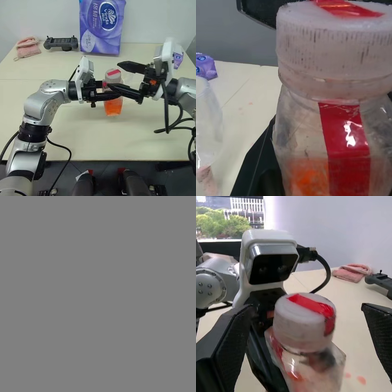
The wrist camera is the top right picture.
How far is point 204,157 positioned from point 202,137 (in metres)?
0.026

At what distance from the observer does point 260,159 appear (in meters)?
0.063

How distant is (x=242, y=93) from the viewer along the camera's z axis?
1.696ft

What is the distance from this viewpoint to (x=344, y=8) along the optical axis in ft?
0.200

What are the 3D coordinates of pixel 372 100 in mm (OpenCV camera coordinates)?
(26, 1, 58)

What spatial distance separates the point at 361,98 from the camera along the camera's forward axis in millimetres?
57

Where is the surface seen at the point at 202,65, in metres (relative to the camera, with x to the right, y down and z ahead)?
(-0.270, -0.097, 0.571)

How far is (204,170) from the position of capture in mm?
224

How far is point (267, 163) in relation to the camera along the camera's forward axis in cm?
6.1

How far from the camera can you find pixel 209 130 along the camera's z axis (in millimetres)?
191

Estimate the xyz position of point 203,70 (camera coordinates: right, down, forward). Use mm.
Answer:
(-268, -83, 576)

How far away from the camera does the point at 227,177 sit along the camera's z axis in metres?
0.294

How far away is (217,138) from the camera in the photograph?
20.5cm

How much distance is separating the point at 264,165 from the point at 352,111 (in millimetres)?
34
